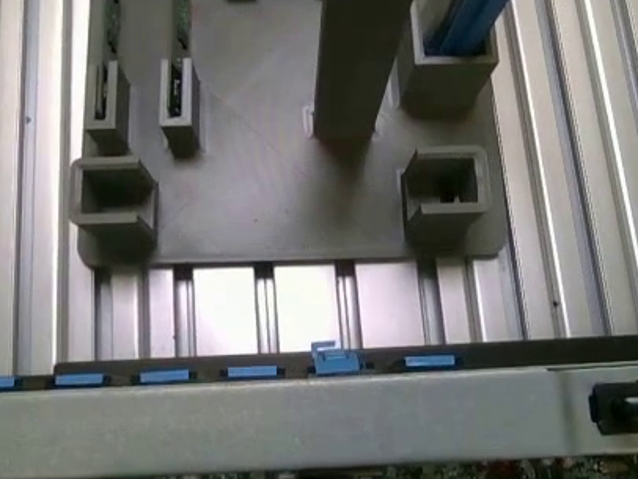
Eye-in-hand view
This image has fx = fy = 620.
Q: I want to know how far the grey fixture near 277,176 is from the camera. Tell me briefly.
A: About 0.306 m from the camera.
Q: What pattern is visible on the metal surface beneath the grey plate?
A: Parallel grooves
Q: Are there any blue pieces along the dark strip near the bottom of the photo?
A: Yes, there are several blue pieces along the dark strip.
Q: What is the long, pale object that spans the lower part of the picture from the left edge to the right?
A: A grey metal bar
